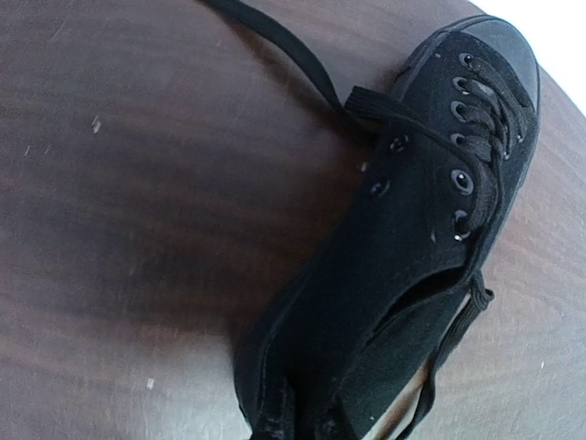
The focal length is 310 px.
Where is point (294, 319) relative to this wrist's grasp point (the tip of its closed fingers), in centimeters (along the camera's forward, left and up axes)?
(0.0, 0.3, 2.5)

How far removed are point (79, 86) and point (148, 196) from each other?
61 mm

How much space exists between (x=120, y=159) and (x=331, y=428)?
0.12 meters

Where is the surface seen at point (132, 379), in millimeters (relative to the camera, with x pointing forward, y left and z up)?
(106, 71, -63)

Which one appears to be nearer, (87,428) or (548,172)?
(87,428)

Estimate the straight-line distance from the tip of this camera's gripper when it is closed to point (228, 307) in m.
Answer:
0.05

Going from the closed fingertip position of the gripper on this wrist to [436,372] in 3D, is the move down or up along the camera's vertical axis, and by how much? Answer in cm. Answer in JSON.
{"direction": "down", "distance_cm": 3.2}

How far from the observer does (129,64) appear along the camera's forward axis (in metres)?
0.11

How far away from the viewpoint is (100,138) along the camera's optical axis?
103mm

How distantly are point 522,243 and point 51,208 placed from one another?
0.28 m

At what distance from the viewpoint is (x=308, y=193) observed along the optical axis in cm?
13.1

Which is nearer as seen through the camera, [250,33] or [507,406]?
[250,33]

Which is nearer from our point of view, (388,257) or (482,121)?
(388,257)

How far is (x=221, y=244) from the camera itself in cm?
11.9

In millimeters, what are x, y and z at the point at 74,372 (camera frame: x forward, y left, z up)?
(97, 96, -61)

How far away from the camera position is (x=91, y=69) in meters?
0.10

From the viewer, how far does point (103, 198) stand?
10.4 cm

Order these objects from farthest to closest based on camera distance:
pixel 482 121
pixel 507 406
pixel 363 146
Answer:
pixel 507 406
pixel 363 146
pixel 482 121

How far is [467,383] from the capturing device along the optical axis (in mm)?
169

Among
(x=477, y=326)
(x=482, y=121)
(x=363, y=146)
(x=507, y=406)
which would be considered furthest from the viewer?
(x=507, y=406)

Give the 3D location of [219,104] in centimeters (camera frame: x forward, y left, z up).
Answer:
(11.9, 3.4, 5.2)

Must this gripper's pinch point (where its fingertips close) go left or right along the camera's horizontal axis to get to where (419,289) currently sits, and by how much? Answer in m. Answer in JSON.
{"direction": "right", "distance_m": 0.038}

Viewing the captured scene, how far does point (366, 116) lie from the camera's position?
0.432 feet

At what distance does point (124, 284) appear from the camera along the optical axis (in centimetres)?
10.6

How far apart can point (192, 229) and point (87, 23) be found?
11.2 cm

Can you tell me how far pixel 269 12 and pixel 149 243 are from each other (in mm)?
121

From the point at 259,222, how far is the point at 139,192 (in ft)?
0.16
